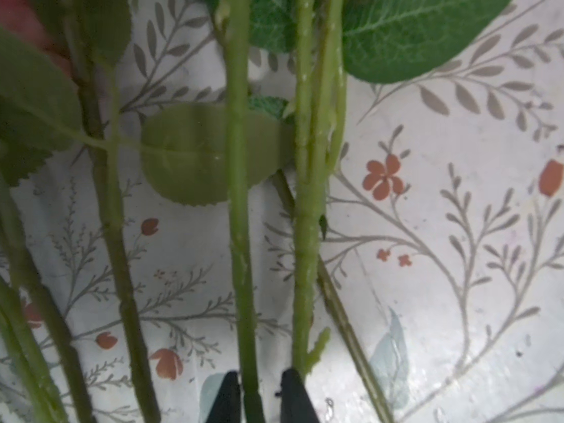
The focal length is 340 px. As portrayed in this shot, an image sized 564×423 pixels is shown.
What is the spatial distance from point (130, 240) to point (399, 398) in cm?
10.5

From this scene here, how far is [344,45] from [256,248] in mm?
64

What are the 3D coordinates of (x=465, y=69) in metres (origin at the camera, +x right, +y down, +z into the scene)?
(0.054, -0.040, 0.103)

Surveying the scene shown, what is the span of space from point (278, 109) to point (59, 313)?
0.11 metres

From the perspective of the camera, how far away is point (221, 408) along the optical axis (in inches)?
3.11

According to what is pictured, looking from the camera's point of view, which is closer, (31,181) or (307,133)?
(307,133)

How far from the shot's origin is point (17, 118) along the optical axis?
0.245ft

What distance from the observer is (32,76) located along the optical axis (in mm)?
72

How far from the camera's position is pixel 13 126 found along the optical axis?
0.247 feet

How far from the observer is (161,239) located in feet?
0.38

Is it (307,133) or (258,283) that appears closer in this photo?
(307,133)

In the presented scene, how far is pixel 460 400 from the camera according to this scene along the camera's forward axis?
0.12m

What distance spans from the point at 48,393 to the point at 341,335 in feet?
0.36

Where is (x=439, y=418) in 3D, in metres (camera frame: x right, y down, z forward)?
(0.051, 0.064, 0.118)

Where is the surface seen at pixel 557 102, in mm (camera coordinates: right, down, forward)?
(80, -30, 103)

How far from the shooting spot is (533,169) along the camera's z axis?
10.6cm

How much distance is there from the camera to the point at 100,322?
122mm

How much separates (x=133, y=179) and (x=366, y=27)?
0.282ft

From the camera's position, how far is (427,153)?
107 mm

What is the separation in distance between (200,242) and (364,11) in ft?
0.27
